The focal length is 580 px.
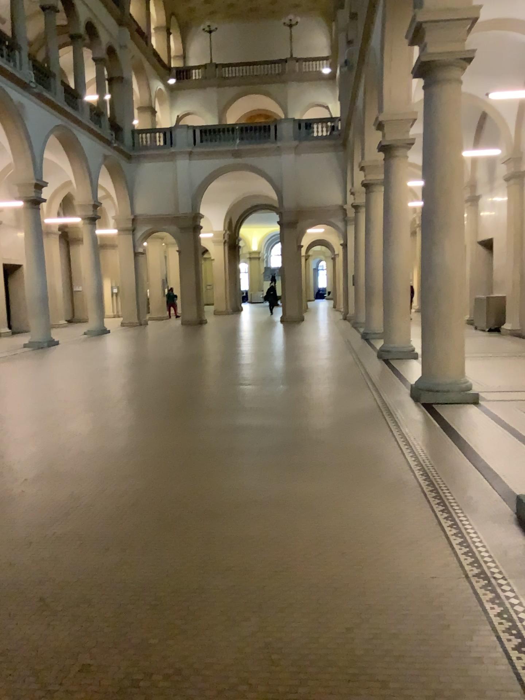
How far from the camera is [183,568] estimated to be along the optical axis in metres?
3.19

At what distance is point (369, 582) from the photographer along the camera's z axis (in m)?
2.98

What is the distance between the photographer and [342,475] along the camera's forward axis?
4.56 metres

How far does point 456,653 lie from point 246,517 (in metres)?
1.72

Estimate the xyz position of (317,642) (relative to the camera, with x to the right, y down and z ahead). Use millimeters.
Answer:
(241, 1294, 2498)

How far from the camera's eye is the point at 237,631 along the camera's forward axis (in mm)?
2596

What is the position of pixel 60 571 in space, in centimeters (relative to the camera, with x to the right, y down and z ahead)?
(-111, 126, 320)

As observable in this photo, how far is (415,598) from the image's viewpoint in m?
2.81

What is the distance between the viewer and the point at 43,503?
415 cm

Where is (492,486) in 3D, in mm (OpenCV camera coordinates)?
(1654, 1035, 4152)

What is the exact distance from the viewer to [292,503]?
4.08m

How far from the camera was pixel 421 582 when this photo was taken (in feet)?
9.71

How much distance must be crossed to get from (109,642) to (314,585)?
3.42ft

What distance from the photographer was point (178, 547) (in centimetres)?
345
